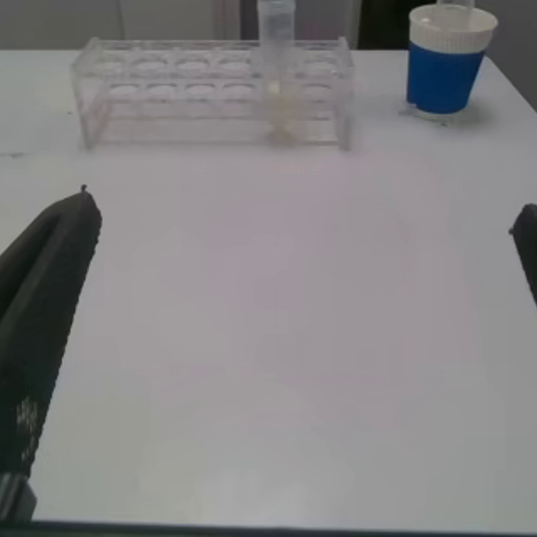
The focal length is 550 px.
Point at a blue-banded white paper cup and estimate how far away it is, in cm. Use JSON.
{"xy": [453, 27], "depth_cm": 48.8}
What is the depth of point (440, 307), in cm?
33.8
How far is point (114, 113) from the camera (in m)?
0.51
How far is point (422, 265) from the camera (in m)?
0.37
